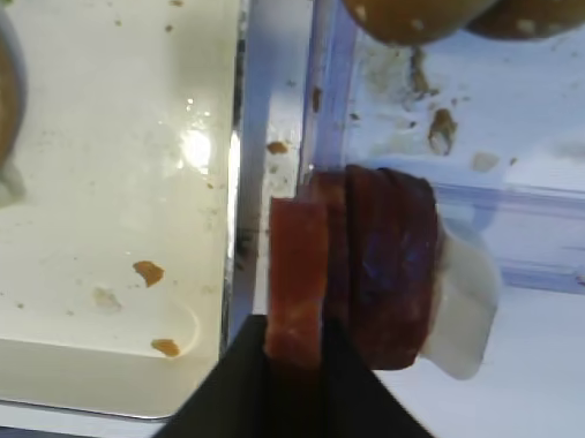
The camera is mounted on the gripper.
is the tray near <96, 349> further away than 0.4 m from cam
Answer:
No
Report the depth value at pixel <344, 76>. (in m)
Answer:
About 0.181 m
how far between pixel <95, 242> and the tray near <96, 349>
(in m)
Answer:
About 0.048 m
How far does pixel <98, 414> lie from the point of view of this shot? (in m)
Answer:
About 0.209 m
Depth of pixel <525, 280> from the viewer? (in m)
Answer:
About 0.207 m
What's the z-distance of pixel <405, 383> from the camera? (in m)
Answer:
About 0.229 m
